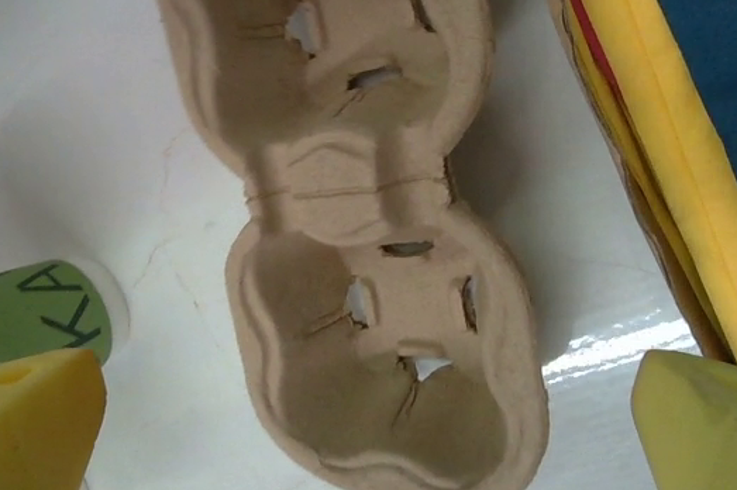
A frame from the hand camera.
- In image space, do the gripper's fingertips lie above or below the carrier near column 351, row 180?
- Below
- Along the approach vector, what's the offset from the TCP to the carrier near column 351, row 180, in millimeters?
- Approx. 77 mm
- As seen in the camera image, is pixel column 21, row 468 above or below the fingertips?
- Below
